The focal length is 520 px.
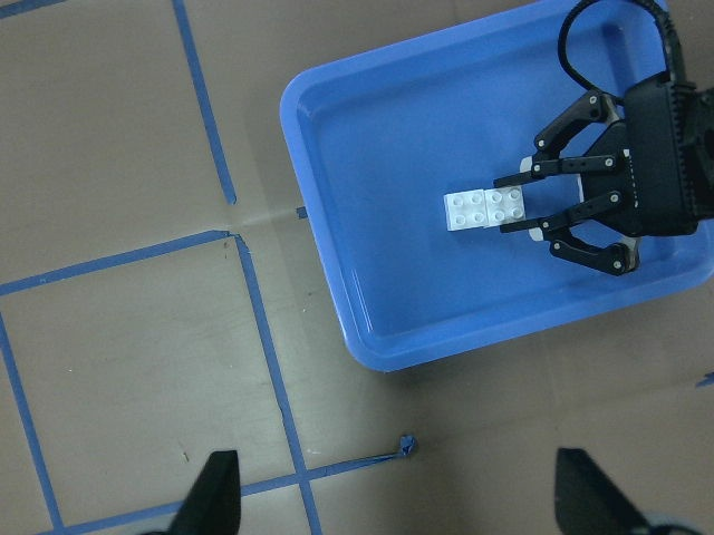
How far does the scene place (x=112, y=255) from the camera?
0.476 m

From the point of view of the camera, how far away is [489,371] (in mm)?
478

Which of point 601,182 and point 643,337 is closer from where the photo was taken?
point 601,182

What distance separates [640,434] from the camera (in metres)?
0.480

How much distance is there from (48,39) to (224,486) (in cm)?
49.1

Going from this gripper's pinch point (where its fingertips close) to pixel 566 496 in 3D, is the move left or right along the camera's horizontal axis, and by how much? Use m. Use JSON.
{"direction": "right", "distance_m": 0.042}

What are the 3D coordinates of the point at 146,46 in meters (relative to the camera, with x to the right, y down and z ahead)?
(-0.191, -0.201, 0.463)

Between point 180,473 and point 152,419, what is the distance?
0.057 metres

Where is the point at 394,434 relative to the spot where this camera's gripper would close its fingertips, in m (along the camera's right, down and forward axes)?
(0.020, 0.096, 0.323)

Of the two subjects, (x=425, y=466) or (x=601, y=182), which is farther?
(x=425, y=466)

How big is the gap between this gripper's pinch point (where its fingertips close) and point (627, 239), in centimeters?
27.8

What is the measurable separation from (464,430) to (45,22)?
0.533m

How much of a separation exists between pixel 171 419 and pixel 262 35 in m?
0.363

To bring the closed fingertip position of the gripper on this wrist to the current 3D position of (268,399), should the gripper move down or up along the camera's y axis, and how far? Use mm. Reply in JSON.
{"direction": "down", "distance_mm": 64}

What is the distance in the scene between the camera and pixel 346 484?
1.600 ft

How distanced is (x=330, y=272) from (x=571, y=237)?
0.195m

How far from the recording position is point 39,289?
0.479 metres

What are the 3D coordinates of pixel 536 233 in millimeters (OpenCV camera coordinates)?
(144, -30, 425)

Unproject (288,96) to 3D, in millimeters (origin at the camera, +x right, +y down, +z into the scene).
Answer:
(-60, -145, 432)

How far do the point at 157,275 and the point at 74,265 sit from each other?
78 millimetres

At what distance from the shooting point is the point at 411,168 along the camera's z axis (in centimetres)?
46.6

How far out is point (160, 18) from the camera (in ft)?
1.514

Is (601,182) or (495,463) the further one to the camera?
(495,463)

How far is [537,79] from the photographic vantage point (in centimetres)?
45.8

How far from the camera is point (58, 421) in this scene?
0.487m
